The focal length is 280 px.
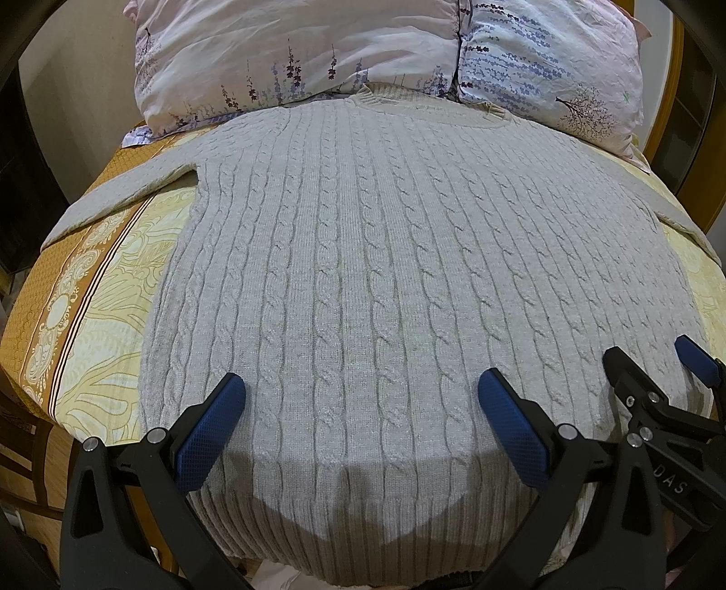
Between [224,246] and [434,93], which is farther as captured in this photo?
[434,93]

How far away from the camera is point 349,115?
281mm

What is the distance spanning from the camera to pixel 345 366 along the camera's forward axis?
0.115 meters

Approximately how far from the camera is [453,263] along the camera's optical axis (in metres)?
0.146

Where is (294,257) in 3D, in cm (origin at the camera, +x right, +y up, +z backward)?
(-3.7, 2.1, -14.9)

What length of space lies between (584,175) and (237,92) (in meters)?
0.467

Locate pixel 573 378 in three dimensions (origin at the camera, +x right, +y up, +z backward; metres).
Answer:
(0.104, -0.041, -0.105)

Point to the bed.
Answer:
(91, 282)

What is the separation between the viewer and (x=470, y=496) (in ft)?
0.270

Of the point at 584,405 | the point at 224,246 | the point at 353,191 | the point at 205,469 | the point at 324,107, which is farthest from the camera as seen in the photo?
the point at 324,107

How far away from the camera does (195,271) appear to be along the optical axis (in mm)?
143

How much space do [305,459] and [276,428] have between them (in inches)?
0.67

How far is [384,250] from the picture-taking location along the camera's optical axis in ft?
0.497

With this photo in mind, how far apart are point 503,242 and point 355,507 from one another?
16.2 centimetres

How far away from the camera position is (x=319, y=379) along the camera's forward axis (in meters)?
0.112

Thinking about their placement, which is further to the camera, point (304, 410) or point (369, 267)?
point (369, 267)

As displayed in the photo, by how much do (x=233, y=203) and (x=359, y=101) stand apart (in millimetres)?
242

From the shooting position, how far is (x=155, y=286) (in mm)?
147
